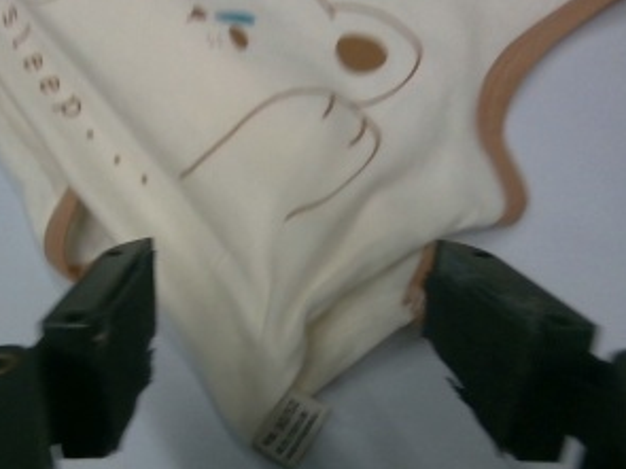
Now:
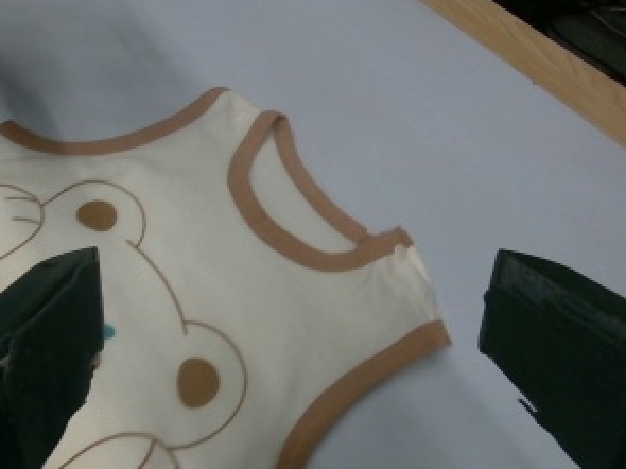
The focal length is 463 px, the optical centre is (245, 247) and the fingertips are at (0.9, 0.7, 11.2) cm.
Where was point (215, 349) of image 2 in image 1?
[371, 25]
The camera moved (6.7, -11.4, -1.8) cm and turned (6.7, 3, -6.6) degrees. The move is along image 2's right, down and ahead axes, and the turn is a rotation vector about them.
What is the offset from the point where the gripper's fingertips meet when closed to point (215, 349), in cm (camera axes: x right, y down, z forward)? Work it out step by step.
Same point in image 1: (371, 25)
Lens distortion: small
With the camera's turn undone = (371, 25) rotated by (-6.7, -3, 6.6) degrees = (360, 104)
Disparity in y = 104 - 349 = -245 px
Pixels from centre = 104 - 247 = -143 px
Depth = (focal length * move down - pixels from centre * move ahead) / disparity = (463 * (-11.4) - (-143) * (-1.8)) / (-245) = (-5278.2 - 257.4) / (-245) = -5535.6 / (-245) = 22.6 cm
Right of the camera = (x - centre x) * depth / focal length = (215 - 245) * 22.6 / 463 = -1.5 cm
Down from the camera = (y - centre y) * depth / focal length = (349 - 247) * 22.6 / 463 = 5.0 cm
From the fingertips = (right, down, depth) - fingertips = (-1.5, 5.0, 22.6) - (0.9, 0.7, 11.2) = (-2.4, 4.3, 11.4) cm
If I closed now, would that point be between the fingertips? no
